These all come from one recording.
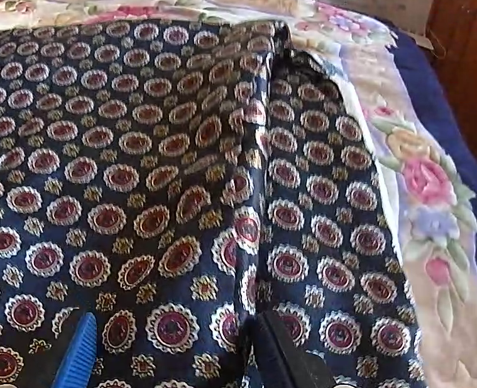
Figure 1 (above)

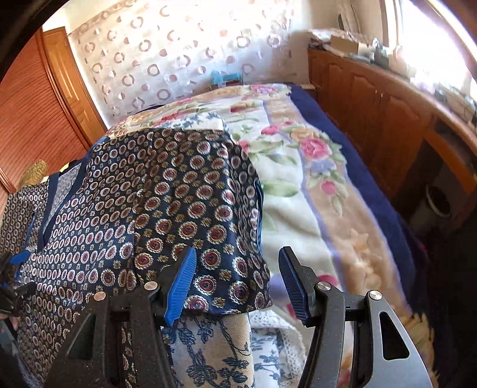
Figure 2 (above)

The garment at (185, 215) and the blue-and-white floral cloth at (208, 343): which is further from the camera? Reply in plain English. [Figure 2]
Comparing how far the garment at (185, 215) and the blue-and-white floral cloth at (208, 343) are from the camera, the farther is the garment.
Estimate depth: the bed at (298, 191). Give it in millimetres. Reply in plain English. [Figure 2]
The distance between the lens and the bed at (298, 191) is 510 millimetres.
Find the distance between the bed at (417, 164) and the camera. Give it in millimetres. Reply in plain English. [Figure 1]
The bed at (417, 164) is at a depth of 692 millimetres.
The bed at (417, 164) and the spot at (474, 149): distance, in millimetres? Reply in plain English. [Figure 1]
The distance separating the bed at (417, 164) and the spot at (474, 149) is roughly 911 millimetres.
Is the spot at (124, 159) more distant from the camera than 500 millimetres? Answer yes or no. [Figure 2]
no
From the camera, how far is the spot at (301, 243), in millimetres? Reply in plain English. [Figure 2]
Seen from the camera, the spot at (301, 243) lies at a depth of 417 millimetres.
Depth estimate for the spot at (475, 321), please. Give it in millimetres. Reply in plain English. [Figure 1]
Relative to the camera, the spot at (475, 321) sits at a depth of 478 millimetres.
